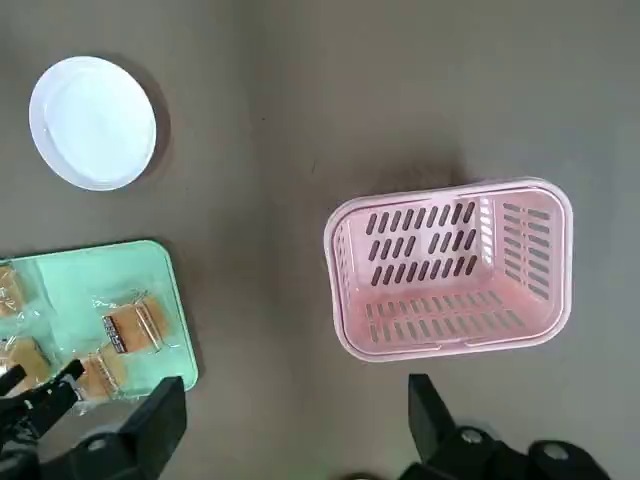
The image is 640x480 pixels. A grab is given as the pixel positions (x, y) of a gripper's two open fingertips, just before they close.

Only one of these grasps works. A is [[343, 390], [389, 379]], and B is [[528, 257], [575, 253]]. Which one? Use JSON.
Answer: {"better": "B", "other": "misses"}

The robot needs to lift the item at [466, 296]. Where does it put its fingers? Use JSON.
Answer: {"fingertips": [[438, 177], [439, 205]]}

